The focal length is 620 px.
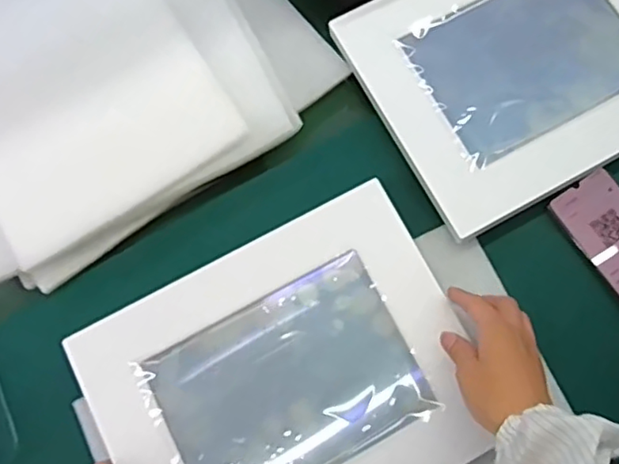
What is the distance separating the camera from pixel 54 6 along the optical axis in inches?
24.40

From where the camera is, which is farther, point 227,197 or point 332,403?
point 227,197

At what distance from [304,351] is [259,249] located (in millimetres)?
100

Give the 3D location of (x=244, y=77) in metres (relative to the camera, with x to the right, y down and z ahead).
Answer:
(-0.057, -0.142, 0.588)

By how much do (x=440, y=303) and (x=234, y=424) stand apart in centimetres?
19.7

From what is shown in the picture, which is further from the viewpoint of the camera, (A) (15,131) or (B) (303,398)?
(A) (15,131)

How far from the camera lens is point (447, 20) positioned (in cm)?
60.2

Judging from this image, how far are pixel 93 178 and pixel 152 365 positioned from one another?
0.17m

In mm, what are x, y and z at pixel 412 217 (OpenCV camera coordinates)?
(96, -14, 570)

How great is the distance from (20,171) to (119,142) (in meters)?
0.09

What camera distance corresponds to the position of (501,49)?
1.927 ft

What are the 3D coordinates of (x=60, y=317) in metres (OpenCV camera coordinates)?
(-0.218, 0.077, 0.594)

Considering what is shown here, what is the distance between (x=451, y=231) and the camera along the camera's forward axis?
1.783ft

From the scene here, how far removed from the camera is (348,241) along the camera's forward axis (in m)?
0.55

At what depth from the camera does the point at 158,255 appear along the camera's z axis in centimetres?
60.4

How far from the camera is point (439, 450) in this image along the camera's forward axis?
490 millimetres

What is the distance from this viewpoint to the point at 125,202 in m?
0.57

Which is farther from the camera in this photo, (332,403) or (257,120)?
(257,120)

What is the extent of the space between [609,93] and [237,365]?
0.41 meters

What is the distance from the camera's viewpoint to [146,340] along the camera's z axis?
55.3 cm

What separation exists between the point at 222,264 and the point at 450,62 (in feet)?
0.94
